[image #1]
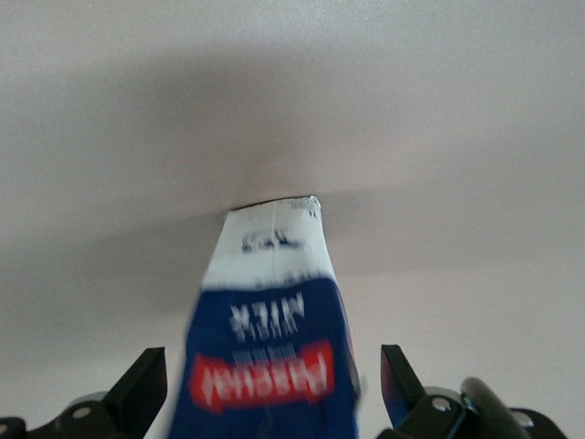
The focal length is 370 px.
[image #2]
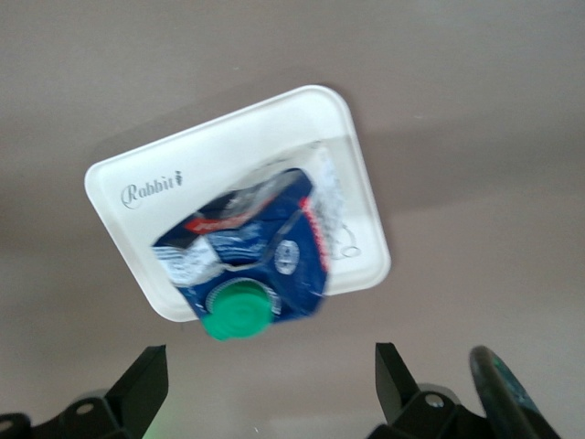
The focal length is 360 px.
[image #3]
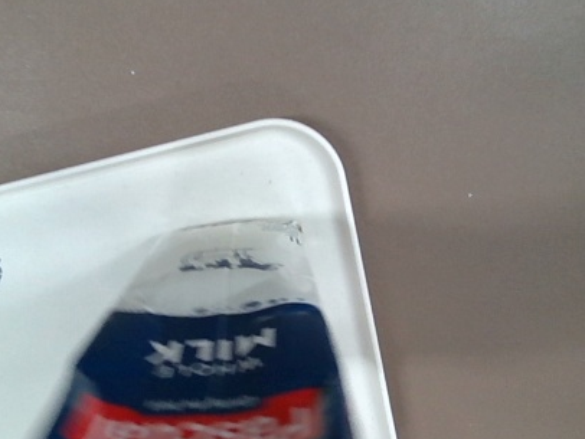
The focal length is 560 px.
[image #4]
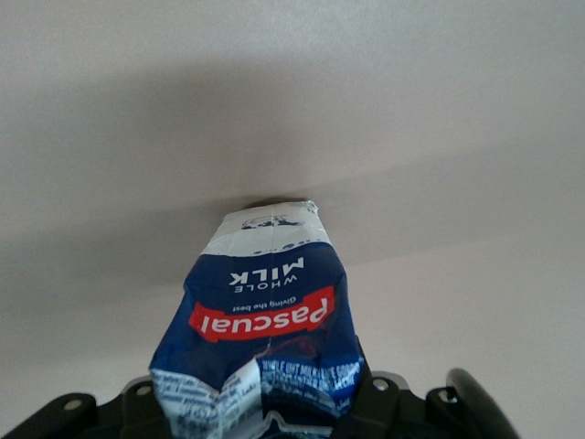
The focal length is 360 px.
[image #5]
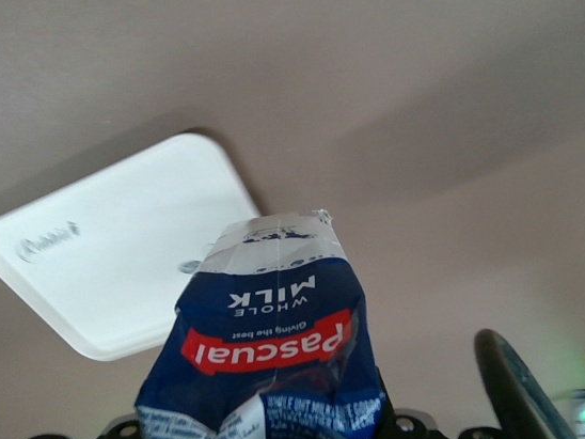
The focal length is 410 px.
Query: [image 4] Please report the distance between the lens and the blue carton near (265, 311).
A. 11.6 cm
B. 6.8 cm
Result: A
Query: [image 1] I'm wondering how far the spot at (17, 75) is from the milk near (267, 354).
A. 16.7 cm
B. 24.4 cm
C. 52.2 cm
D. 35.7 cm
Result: B
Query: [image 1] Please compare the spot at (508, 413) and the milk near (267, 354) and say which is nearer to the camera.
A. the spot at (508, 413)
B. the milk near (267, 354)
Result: A
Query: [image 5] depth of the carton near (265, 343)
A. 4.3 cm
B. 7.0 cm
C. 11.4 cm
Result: C
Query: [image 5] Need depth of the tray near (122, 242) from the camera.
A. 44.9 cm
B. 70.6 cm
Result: A
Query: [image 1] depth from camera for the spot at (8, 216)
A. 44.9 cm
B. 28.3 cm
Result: B
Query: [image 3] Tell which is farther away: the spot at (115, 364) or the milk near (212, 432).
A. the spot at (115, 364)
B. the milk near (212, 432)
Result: A
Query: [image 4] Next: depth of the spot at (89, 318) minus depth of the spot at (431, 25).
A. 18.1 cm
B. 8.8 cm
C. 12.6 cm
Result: B
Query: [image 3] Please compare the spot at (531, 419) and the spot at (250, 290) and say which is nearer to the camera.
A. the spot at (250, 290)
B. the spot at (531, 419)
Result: A
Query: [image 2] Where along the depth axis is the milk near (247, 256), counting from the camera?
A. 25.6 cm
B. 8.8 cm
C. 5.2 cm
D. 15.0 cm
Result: D
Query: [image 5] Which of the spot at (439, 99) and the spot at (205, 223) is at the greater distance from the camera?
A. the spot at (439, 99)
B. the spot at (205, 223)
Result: B
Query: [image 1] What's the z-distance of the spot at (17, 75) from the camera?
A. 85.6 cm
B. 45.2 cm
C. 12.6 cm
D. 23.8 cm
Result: D
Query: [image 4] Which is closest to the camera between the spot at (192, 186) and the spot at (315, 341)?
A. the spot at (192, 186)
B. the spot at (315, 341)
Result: B
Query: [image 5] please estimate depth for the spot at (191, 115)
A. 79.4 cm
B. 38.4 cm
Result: B
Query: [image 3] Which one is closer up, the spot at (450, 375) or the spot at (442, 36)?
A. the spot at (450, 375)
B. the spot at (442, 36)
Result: B
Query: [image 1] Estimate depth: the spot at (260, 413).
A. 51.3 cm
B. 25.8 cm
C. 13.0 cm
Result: C
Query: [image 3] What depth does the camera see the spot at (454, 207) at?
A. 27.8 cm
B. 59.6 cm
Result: A
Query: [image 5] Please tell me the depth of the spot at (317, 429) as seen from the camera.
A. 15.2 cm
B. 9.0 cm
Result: B
